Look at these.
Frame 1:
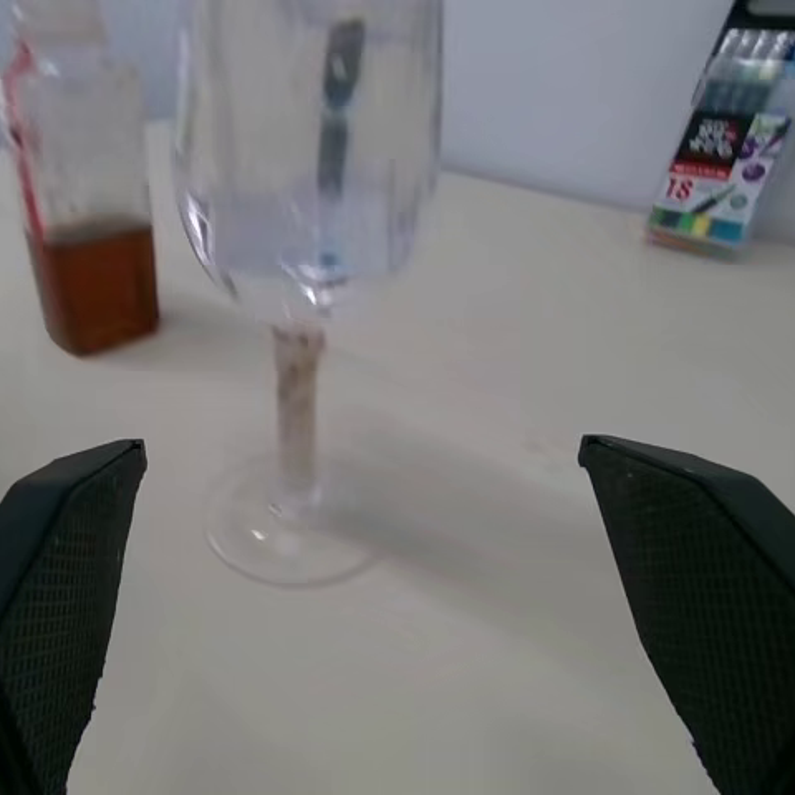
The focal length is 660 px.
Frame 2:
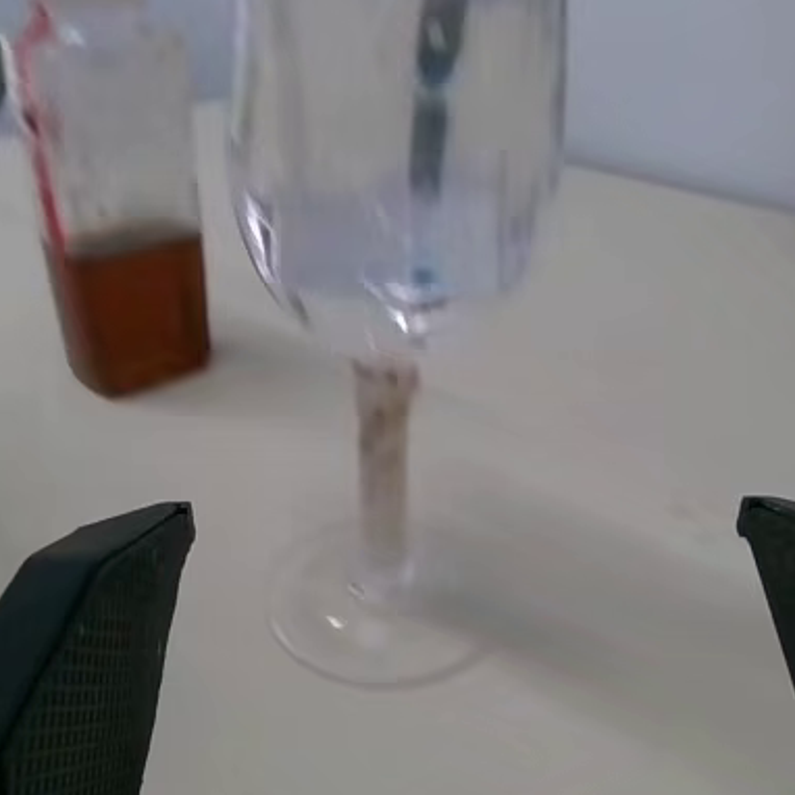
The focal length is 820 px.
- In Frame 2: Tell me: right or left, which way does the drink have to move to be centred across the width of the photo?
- right
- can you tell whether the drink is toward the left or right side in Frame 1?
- left
